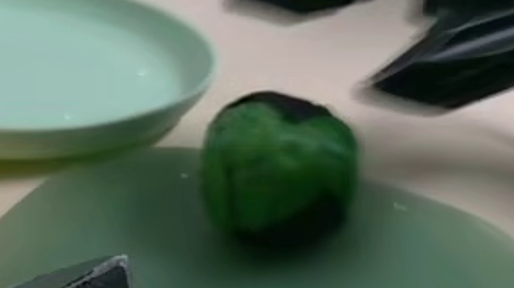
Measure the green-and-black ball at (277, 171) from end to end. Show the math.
Physical span ≈ 5.4 cm
Opposite edges: (203, 153), (354, 191)
Span in pixels = √((354 − 203)² + (191 − 153)²) = 156 px
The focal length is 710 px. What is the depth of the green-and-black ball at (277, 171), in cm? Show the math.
Distance from the camera = focal length × physical span / span in pixels = 710 × 5.4 / 156 = 24.6 cm
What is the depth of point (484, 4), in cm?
25.0
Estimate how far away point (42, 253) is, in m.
0.241
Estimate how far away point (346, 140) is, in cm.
24.6
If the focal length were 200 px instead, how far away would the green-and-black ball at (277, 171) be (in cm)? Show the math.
Distance from the camera = focal length × physical span / span in pixels = 200 × 5.4 / 156 = 6.9 cm
